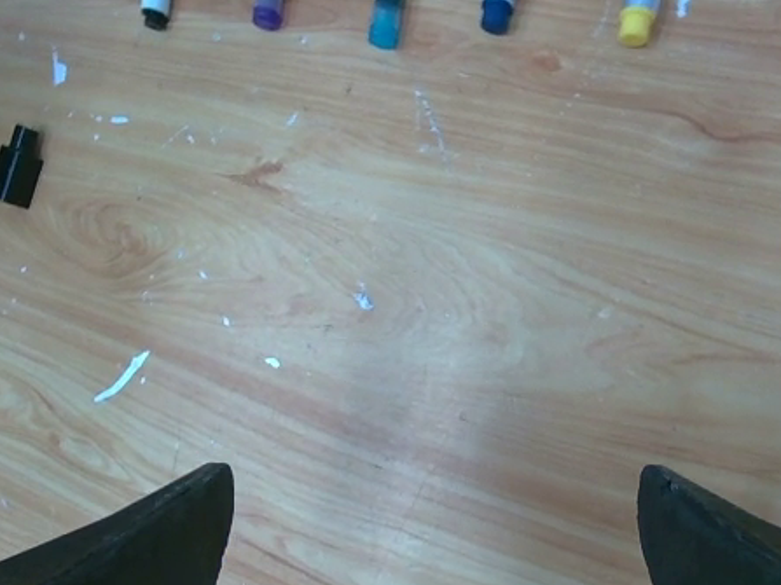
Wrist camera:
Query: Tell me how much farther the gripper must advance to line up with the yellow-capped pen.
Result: 13.4 centimetres
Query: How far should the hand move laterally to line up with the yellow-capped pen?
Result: 6.7 centimetres to the right
